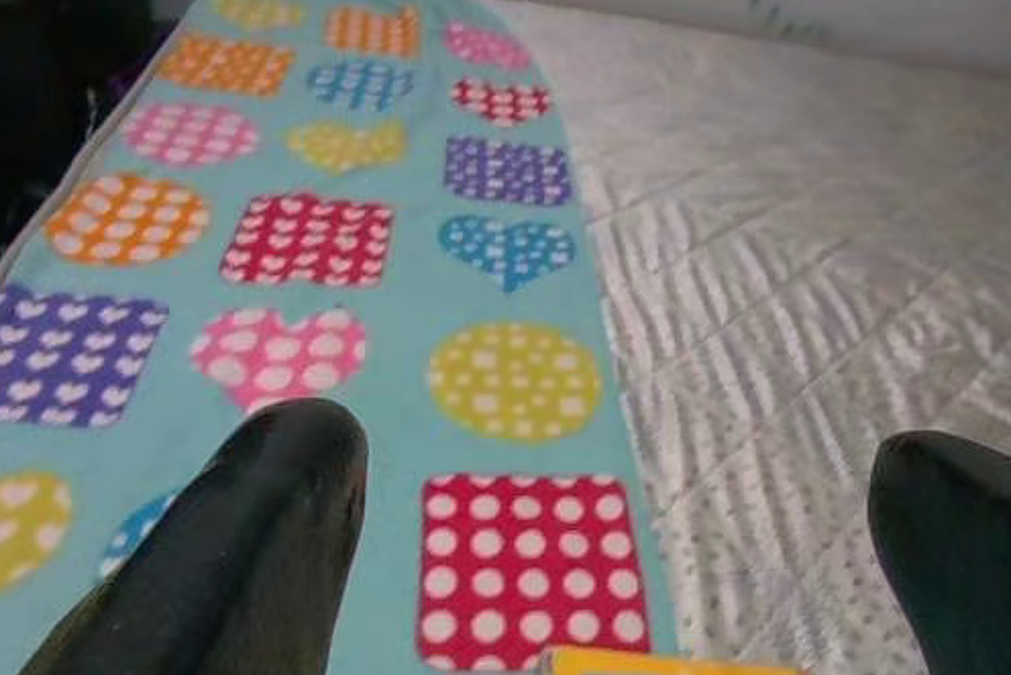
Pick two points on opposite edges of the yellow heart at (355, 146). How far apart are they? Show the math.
Physical size ≈ 10.8 cm
Endpoints: (294, 148), (404, 145)
Apparent size = sqrt((404 - 294)^2 + (148 - 145)^2) = 110 px
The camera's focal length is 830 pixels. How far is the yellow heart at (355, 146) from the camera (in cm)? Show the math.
Depth = focal length * physical size / apparent size = 830 * 10.8 / 110 = 81.5 cm
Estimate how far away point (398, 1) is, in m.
1.121
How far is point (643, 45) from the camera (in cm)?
122.7
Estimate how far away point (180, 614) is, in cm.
6.0
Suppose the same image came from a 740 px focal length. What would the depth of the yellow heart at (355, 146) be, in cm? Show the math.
Depth = focal length * physical size / apparent size = 740 * 10.8 / 110 = 72.7 cm
